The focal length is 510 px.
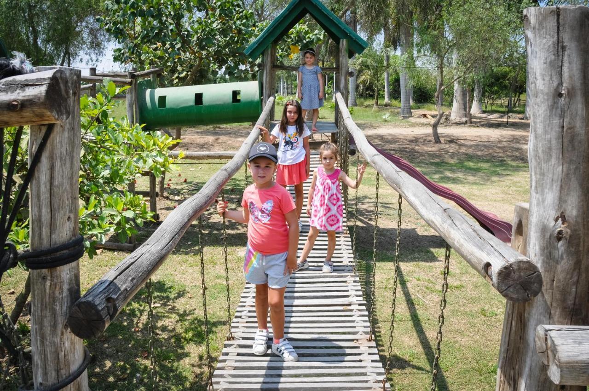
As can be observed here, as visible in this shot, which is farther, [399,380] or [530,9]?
[399,380]

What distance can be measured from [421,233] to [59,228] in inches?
303

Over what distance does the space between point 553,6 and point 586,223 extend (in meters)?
0.87

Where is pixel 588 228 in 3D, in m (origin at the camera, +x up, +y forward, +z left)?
(-0.13, 2.01, -1.16)

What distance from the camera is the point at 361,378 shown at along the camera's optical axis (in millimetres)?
3430

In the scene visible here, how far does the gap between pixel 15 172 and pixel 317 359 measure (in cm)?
257

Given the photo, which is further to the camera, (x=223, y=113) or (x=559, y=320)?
(x=223, y=113)

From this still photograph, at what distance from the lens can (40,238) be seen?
1.78 metres

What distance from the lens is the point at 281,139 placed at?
5.90 meters

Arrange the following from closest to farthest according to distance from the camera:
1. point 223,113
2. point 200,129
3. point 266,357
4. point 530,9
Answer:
1. point 530,9
2. point 266,357
3. point 223,113
4. point 200,129

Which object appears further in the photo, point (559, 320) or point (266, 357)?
point (266, 357)

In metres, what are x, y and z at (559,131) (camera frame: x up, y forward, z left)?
(0.25, 2.03, -1.05)

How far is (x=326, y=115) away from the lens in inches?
1104

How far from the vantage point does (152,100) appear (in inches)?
341

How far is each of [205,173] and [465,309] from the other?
907 centimetres

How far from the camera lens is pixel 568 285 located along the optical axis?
6.55ft

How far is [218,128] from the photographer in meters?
22.0

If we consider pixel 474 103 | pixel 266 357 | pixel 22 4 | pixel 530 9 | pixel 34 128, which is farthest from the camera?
pixel 474 103

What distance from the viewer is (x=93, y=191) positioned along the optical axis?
3.92m

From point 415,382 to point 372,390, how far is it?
1305 millimetres

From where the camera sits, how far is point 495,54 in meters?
18.1

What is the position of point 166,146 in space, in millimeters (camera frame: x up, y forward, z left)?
(489, 5055, 1262)

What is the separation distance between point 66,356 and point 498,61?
19696mm
